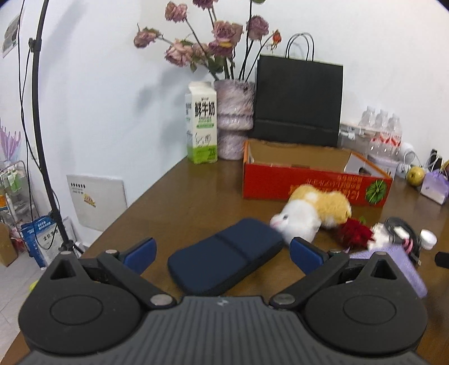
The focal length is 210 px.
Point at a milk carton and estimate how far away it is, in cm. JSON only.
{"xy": [201, 95], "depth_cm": 52.1}
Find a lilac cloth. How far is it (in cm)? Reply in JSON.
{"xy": [395, 251], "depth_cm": 21.2}
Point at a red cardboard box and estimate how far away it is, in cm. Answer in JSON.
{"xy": [275, 169], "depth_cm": 36.4}
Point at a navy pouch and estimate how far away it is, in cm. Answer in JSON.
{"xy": [208, 267], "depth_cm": 20.1}
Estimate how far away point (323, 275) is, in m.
0.072
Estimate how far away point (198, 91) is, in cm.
52.2
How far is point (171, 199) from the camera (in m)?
0.388
